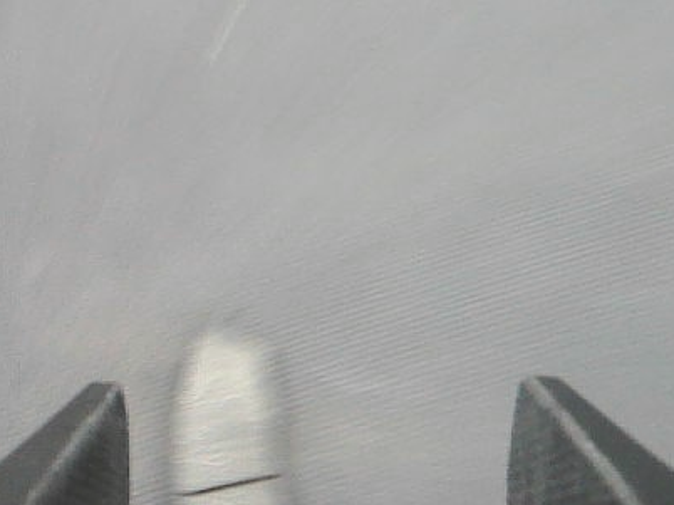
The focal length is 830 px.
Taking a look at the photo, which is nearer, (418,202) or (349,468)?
(349,468)

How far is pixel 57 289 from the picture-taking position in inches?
13.10

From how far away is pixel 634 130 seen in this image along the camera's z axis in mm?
368

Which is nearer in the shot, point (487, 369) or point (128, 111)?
point (487, 369)

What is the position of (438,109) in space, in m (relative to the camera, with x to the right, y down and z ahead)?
(0.045, -0.064, 0.368)

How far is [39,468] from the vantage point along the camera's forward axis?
9.4 cm

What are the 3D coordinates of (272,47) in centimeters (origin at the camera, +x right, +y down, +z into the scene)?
(-3.0, -9.4, 37.6)

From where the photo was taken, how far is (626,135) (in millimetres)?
367

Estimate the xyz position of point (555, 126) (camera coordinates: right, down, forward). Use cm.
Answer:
(9.7, -5.6, 36.7)

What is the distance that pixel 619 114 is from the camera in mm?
370

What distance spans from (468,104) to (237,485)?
0.624 feet

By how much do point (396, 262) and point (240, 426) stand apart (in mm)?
91

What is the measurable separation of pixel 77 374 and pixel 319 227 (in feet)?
0.369

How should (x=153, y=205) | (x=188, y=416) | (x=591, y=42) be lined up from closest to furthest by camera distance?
(x=188, y=416), (x=153, y=205), (x=591, y=42)

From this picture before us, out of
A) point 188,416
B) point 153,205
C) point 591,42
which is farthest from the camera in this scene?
point 591,42

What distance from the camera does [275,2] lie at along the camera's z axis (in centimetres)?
38.4

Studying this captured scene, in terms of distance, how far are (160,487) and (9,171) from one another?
14.8cm

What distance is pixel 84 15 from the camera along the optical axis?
378mm

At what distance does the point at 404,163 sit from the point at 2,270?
0.567 feet

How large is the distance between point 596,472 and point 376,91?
0.292 metres

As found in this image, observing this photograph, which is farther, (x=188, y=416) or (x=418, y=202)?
(x=418, y=202)

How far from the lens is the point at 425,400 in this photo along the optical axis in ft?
1.062

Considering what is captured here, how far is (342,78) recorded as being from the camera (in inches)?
14.64
